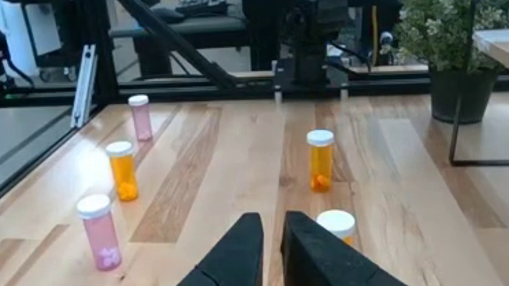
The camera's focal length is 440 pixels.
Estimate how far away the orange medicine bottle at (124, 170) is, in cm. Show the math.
Real size ≈ 6.6 cm
Opposite edges: (117, 141), (132, 200)
Size in pixels = √((132 - 117)² + (200 - 141)²) = 61 px
Distance = focal length · real size / size in pixels = 440 · 6.6 / 61 = 47.6 cm
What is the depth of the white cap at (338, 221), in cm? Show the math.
Real size ≈ 2.5 cm
Opposite edges: (323, 212), (352, 230)
Size in pixels = √((352 - 323)² + (230 - 212)²) = 34 px
Distance = focal length · real size / size in pixels = 440 · 2.5 / 34 = 32.4 cm
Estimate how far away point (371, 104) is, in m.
0.695
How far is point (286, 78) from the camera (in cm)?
75.3
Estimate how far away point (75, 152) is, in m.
0.615
